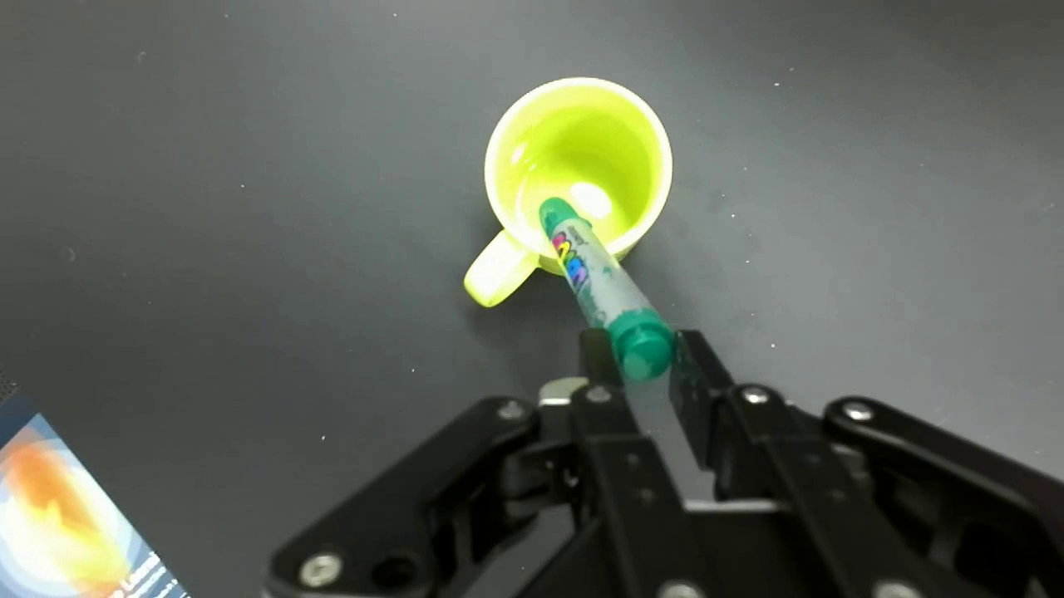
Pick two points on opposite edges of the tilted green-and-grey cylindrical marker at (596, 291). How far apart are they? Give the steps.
True size ≈ 1.9 cm
Edge pixels: (579, 303), (626, 272)
Apparent size = √((626 − 579)² + (303 − 272)²) = 56 px
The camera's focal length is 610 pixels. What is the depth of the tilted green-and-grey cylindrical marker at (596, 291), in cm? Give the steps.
Distance from the camera = focal length × true size ÷ apparent size = 610 × 1.9 ÷ 56 = 20.7 cm
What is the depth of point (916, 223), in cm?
36.6
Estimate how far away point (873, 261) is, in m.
0.366
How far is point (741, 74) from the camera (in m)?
0.375
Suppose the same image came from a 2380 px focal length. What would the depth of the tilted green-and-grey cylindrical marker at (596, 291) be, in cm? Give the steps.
Distance from the camera = focal length × true size ÷ apparent size = 2380 × 1.9 ÷ 56 = 80.8 cm
